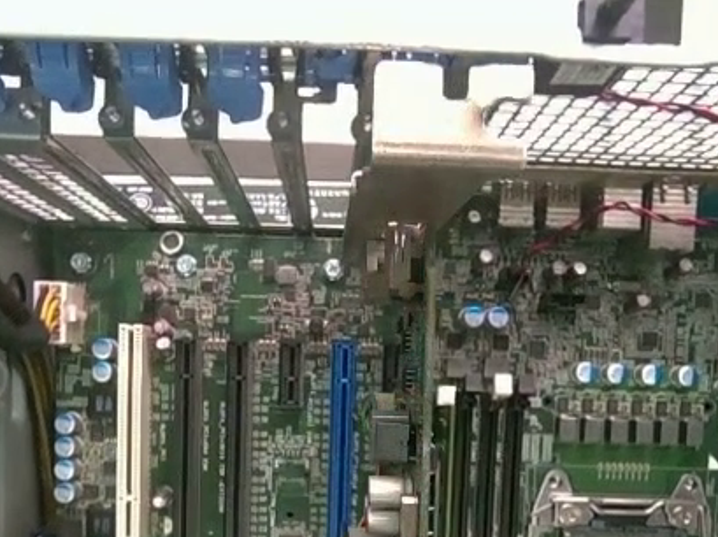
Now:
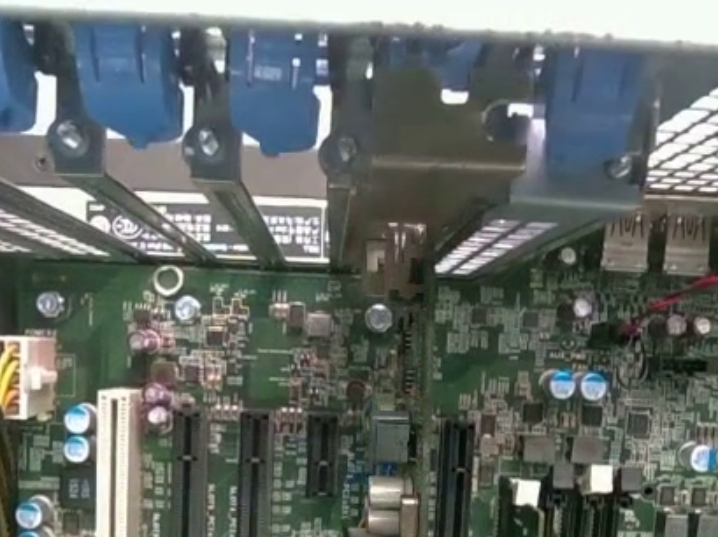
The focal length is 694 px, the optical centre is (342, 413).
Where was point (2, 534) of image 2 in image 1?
[43, 440]
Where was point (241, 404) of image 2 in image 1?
[228, 337]
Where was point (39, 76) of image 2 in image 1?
[95, 78]
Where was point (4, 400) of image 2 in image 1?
[50, 327]
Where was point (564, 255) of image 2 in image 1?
[471, 216]
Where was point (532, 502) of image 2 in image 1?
[450, 402]
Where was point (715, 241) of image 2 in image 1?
[584, 203]
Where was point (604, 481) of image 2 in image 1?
[506, 385]
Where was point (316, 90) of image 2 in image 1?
[262, 84]
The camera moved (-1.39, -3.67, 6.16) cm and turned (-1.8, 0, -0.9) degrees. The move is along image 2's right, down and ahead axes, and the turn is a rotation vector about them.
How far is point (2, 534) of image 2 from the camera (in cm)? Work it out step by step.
In image 1: (43, 440)
Lens distortion: small
Without the rotation = (43, 440) rotated by (1.8, 0, 0.9) degrees = (43, 413)
Shift in y = 413 - 534 = -121 px
Pixels from centre = 413 - 413 = 0 px
Depth = (focal length × move down - pixels from centre × move ahead) / shift = (694 × (-3.67) - 0 × 6.16) / (-121) = (-2546.98 - 0) / (-121) = -2546.98 / (-121) = 21.0 cm
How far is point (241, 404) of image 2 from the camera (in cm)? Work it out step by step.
In image 1: (228, 337)
Lens distortion: small
Without the rotation = (228, 337) rotated by (1.8, 0, 0.9) degrees = (229, 313)
Shift in y = 313 - 404 = -91 px
Pixels from centre = 313 - 413 = -100 px
Depth = (focal length × move down - pixels from centre × move ahead) / shift = (694 × (-3.67) - (-100) × 6.16) / (-91) = (-2546.98 - (-616)) / (-91) = -1930.98 / (-91) = 21.2 cm
